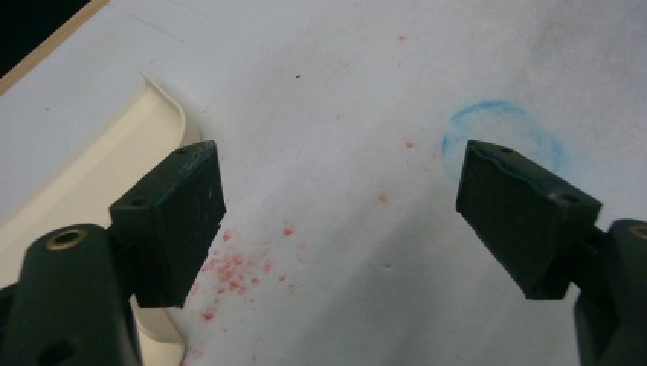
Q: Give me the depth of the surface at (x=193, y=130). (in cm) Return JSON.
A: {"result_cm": 19}
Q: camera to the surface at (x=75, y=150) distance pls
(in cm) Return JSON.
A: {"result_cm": 23}
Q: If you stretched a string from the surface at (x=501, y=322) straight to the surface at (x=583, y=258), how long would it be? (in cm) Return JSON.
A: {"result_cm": 5}
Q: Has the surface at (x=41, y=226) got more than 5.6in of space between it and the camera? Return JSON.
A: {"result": true}
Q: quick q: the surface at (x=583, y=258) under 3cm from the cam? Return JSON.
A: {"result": false}
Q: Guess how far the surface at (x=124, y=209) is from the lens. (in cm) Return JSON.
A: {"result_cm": 7}
